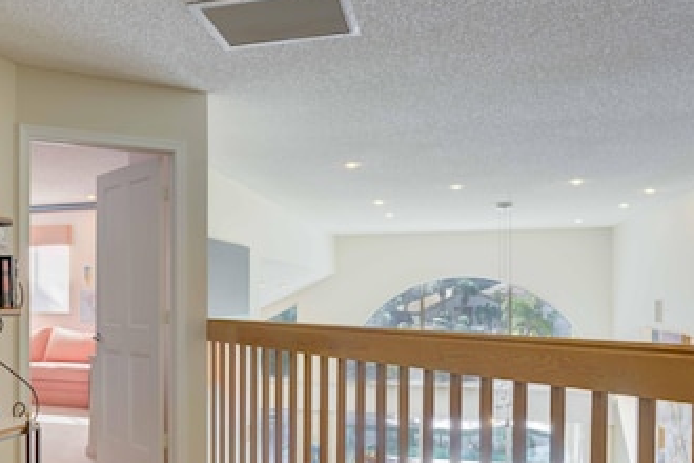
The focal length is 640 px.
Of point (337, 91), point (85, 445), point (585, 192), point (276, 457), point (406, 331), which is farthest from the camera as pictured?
point (585, 192)

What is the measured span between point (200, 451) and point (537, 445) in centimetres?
799

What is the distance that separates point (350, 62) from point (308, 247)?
6.21 meters

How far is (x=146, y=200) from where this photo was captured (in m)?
3.71

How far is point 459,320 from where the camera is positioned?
453 inches

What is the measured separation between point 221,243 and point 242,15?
3.21 metres

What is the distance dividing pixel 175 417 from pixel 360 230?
7570mm

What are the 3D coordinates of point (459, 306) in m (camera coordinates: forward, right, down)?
(11.55, 1.89, 1.34)

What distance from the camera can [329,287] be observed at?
37.6 feet

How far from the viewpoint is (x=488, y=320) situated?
37.8 feet

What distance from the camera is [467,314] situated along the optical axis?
456 inches

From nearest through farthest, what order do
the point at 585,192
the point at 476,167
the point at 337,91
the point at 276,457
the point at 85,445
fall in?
1. the point at 276,457
2. the point at 337,91
3. the point at 85,445
4. the point at 476,167
5. the point at 585,192

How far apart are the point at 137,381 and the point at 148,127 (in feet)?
4.89

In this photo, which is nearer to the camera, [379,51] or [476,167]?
[379,51]

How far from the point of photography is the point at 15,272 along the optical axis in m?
2.73

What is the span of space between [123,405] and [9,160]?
64.7 inches

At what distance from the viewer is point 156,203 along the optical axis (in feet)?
11.9

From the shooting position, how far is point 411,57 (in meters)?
3.27

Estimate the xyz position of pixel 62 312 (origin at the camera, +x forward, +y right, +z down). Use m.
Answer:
(7.89, -3.74, 1.05)

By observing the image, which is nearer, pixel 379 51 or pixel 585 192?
pixel 379 51

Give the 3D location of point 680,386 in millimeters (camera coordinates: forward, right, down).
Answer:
(1641, 780, 377)

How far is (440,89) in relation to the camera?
12.3ft

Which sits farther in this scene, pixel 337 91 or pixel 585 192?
pixel 585 192
